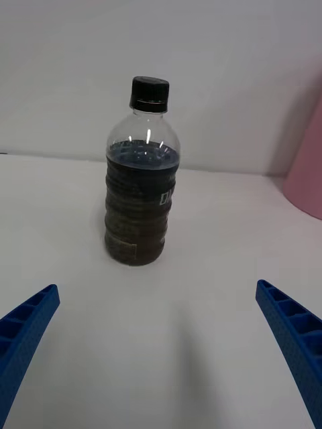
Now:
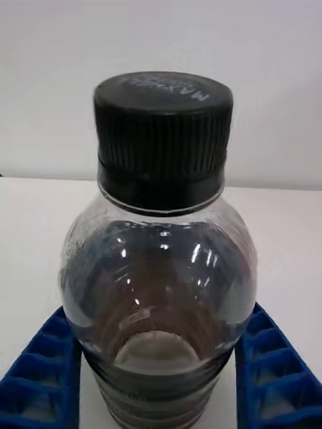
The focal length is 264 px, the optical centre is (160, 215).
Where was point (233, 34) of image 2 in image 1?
[180, 73]
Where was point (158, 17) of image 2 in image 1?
[139, 59]
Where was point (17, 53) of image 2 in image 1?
[46, 69]
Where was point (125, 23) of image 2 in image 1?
[119, 60]
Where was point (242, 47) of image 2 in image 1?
[186, 81]
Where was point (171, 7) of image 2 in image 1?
[147, 55]
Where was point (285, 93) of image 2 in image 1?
[210, 109]
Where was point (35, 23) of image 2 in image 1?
[62, 53]
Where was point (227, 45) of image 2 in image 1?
[177, 79]
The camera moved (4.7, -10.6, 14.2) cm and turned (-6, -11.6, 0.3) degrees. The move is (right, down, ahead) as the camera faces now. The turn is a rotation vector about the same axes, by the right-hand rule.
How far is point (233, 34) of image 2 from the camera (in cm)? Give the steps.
Match in image 1: (180, 73)
Lens distortion: small
Without the rotation = (180, 73) rotated by (6, 11.6, -0.3) degrees = (238, 28)
Shift in y = 28 − 34 = -6 px, too small to triangulate
Estimated depth ≈ 23.2 cm
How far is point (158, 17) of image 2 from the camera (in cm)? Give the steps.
Match in image 1: (139, 59)
Lens distortion: too large to triangulate
Estimated depth ≈ 22.9 cm
